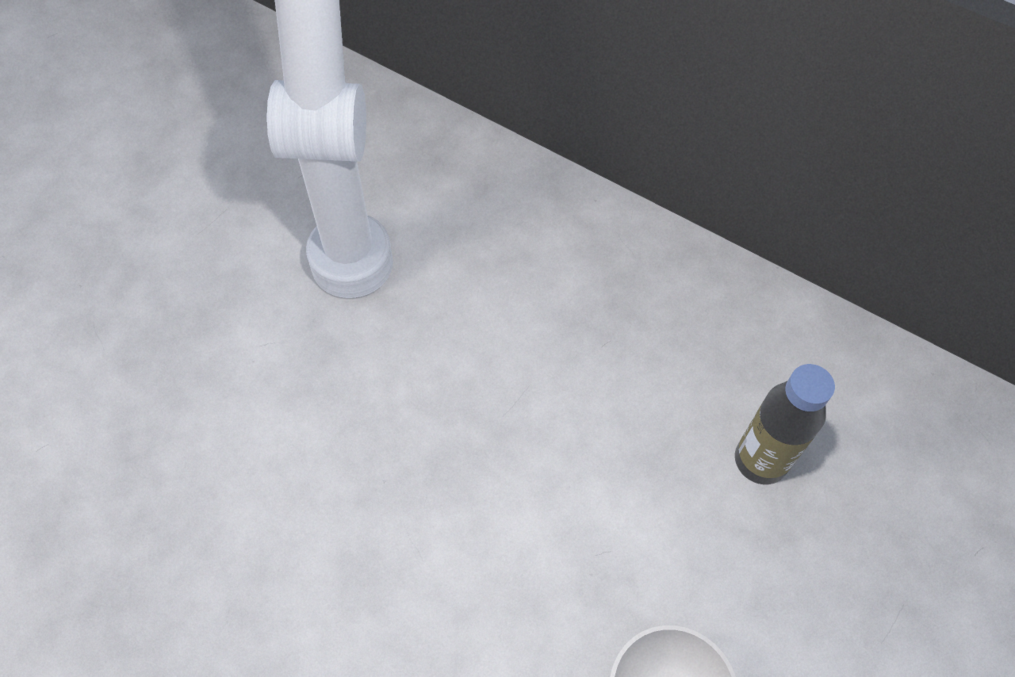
depth from camera for pixel <543, 604>
Reply in plain English.

I'd say 70.3 cm.

For this image, determine the depth of the bottle at <785, 425>. Reply in plain English.

Maybe 66.3 cm.

Find the distance between pixel <326, 147> and the camera. Reply in plain English.

About 66.3 cm from the camera.

What distance is pixel <907, 119> from the camera at? Reply in plain English.

Looks like 65.4 cm.

From where this photo was taken, how far away is pixel <798, 430>? Reply in plain English.

Looks like 66.1 cm.

I need the actual distance from pixel <534, 569> to the bottle at <785, 425>, not the on-screen one. Reply in plain English.

Somewhere around 21.6 cm.

distance from pixel <798, 430> to pixel <783, 384>? Reply in plain English.

The distance is about 3.4 cm.

